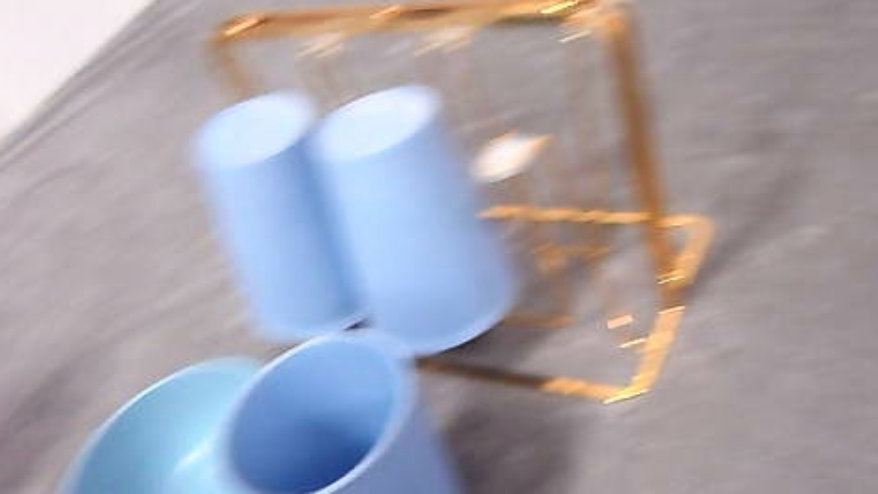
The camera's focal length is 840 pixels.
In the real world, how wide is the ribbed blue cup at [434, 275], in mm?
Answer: 67 millimetres
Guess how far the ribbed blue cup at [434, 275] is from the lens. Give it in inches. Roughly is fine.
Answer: 16 inches
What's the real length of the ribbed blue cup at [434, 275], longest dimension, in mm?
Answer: 126 millimetres
